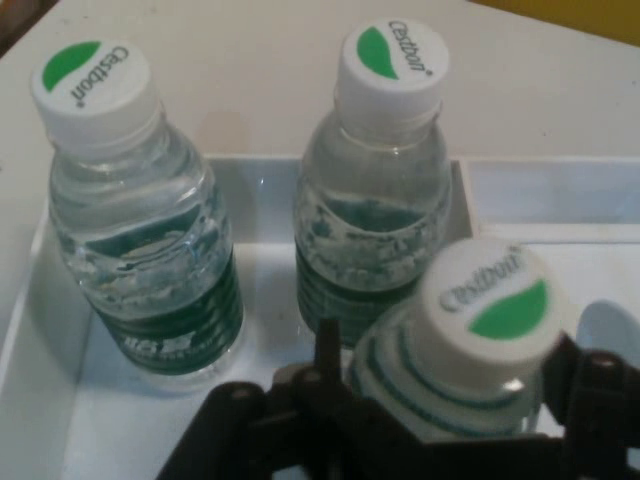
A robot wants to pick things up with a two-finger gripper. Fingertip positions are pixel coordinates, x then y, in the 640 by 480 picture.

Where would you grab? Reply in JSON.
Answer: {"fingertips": [[9, 191], [213, 113]]}

